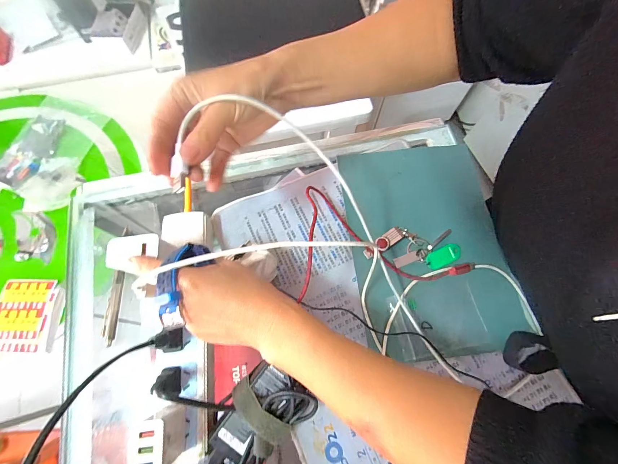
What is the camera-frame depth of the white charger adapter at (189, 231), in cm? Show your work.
Edges: (161, 227), (210, 227)
True size across the line of sight ≈ 6.0 cm
Size in pixels = 210 - 161 = 49 px
Focal length ≈ 290 px
Depth = focal length * true size / size in pixels = 290 * 6.0 / 49 = 35.5 cm
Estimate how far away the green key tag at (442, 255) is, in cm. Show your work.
Edges: (427, 265), (460, 249)
True size across the line of sight ≈ 4.6 cm
Size in pixels = sqrt((460 - 427)^2 + (265 - 249)^2) = 37 px
Depth = focal length * true size / size in pixels = 290 * 4.6 / 37 = 36.1 cm
